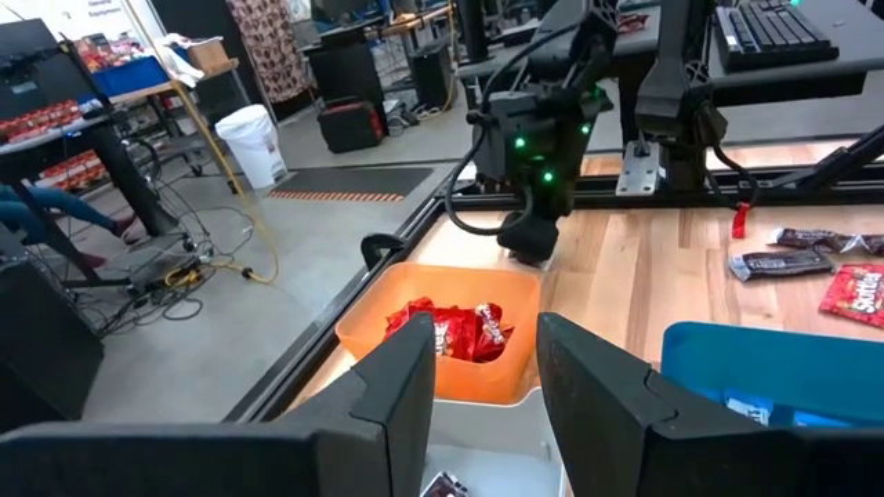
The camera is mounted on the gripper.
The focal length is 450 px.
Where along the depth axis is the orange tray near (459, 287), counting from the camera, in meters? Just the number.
0.499
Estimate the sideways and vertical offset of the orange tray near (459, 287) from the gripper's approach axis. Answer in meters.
right by 0.003 / down by 0.151
